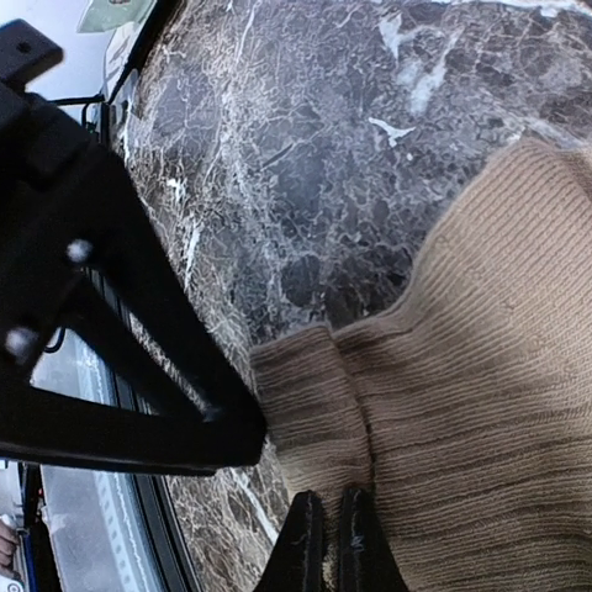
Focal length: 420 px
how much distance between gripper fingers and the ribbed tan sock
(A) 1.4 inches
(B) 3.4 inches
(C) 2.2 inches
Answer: (C) 2.2 inches
